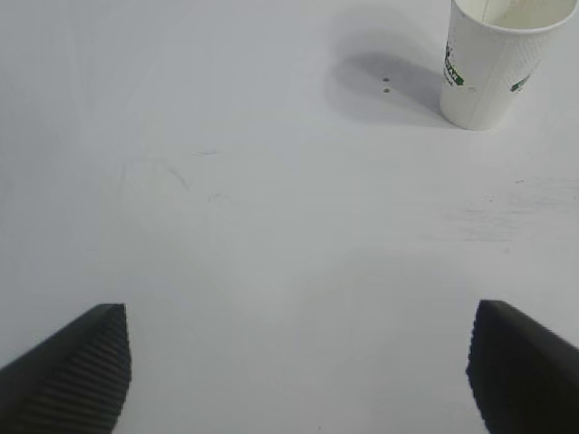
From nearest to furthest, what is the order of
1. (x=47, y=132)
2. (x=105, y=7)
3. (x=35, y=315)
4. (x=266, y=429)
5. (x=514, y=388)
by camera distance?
1. (x=514, y=388)
2. (x=266, y=429)
3. (x=35, y=315)
4. (x=47, y=132)
5. (x=105, y=7)

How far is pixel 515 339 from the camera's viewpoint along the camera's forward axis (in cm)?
10.2

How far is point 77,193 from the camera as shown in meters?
0.44

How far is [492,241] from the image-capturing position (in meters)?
0.39

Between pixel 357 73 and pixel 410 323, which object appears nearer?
pixel 410 323

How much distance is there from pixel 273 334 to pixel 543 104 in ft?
1.00

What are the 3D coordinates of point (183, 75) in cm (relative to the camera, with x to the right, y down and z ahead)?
(-10.0, -13.4, 51.1)

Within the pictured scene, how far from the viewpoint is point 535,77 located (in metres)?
0.48

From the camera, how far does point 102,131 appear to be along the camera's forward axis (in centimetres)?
47.7

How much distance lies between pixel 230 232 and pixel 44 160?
0.18 meters

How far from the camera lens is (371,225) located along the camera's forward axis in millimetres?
403

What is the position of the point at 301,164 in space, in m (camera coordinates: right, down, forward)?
(0.010, -0.043, 0.442)

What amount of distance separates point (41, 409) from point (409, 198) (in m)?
0.36

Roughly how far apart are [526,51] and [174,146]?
28.3 centimetres

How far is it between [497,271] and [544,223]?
0.187ft

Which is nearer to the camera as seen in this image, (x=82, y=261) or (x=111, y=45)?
(x=82, y=261)

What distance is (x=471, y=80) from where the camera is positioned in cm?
40.6

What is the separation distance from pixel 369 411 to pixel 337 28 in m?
0.37

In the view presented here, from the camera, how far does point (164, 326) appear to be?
370 millimetres

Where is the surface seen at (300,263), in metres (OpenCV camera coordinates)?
(0.008, 0.034, 0.390)

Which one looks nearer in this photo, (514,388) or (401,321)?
(514,388)

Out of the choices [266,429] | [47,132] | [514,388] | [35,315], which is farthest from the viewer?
[47,132]

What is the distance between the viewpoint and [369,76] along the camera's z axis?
495 millimetres
